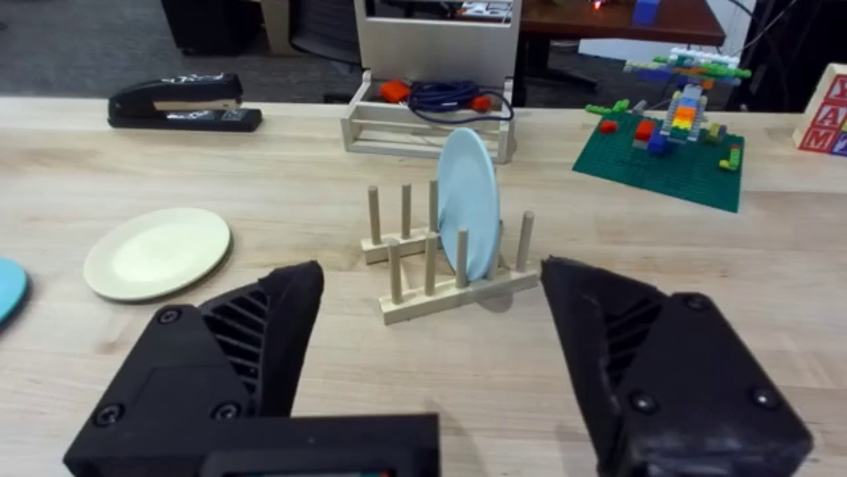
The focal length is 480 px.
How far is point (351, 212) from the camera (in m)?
0.466
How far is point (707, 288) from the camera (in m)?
0.388
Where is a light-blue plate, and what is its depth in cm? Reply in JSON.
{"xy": [467, 199], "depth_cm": 36.2}
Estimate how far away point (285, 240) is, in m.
0.435
